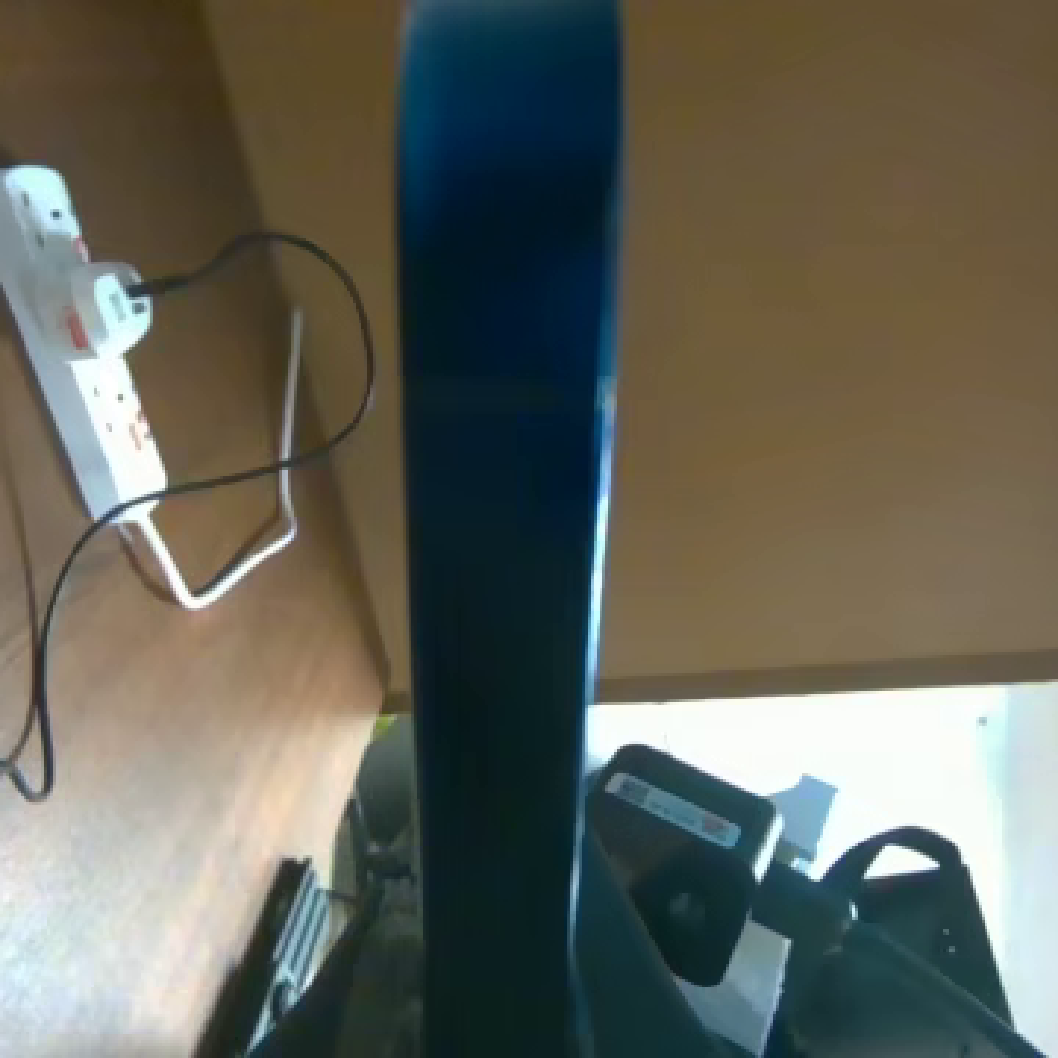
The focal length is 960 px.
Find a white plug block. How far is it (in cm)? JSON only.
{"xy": [83, 321], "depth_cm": 51.1}
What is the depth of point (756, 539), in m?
0.96
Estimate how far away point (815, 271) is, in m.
0.84
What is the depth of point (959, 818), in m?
2.98
